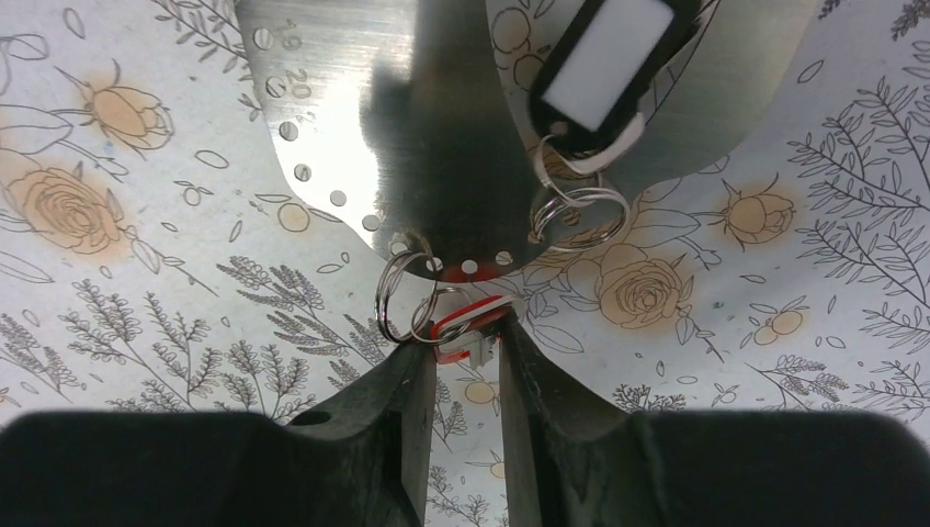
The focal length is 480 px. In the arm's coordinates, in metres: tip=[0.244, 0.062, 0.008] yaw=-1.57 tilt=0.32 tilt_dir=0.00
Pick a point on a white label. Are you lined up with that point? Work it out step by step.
White label: at (631, 22)
Spot straight below the gripper: (467, 327)
Error right in the image ≈ 0.036 m
Error up in the image ≈ 0.085 m
Image right, in the arm's axes = (cos(yaw), sin(yaw)) = (cos(-1.57), sin(-1.57)) = (0.001, -1.000)
Image up, in the arm's axes = (-sin(yaw), cos(yaw)) = (1.000, 0.001)
Move = error right × image right + error up × image up = 0.036 × (0.001, -1.000) + 0.085 × (1.000, 0.001) = (0.085, -0.036) m
Goal = tip + move = (0.244, 0.062) + (0.085, -0.036) = (0.329, 0.026) m
Distance to move = √(0.085² + (-0.036)²) = 0.092 m
Lined up (within 0.02 m)? 0.092 ≥ 0.02, so no
